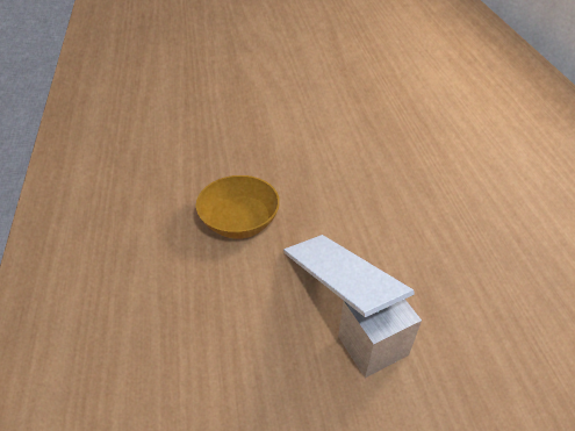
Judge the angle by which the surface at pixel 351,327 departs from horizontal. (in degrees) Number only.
90
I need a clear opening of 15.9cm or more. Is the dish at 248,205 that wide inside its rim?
No.
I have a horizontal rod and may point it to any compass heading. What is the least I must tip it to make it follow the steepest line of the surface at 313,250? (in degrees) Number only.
27
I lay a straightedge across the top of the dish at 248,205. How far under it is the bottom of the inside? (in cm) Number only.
2.0
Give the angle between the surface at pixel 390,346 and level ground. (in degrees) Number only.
90
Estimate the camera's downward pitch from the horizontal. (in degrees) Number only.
45
